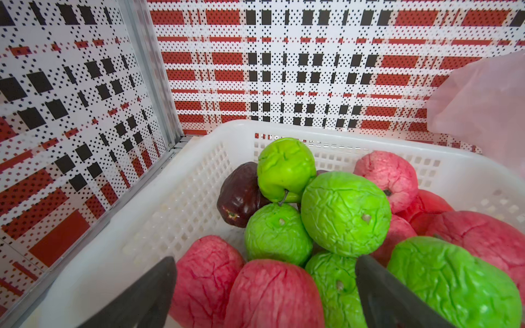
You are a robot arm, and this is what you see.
How distant is the basket at <199, 182> from the gripper fingertips? In cm, please. Just the number.
Answer:
15.2
Need the left-right offset of the apples at <345, 213> wrt the fingertips. In cm, please.
Answer:
6.2 right
What's the forward offset of the apples at <345, 213> from the fingertips along the tool axis? In cm, please. Just the number.
Answer:
4.5
